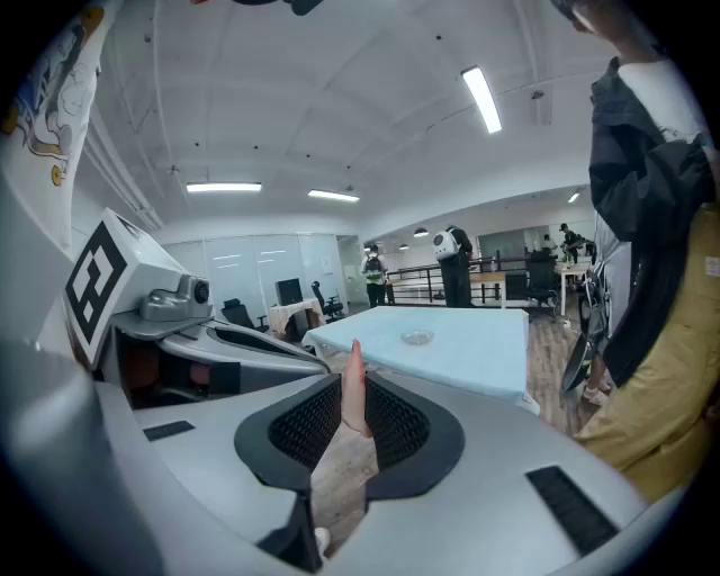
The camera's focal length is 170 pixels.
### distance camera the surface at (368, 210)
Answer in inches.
183.5 inches.

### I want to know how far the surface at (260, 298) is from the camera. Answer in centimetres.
333.0 centimetres.

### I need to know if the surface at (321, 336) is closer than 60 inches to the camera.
Yep.

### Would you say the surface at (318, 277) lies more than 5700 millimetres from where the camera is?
Nope.

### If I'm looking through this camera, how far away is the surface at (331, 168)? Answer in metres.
3.290 metres.

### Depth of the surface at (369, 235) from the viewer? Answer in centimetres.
486.4 centimetres.

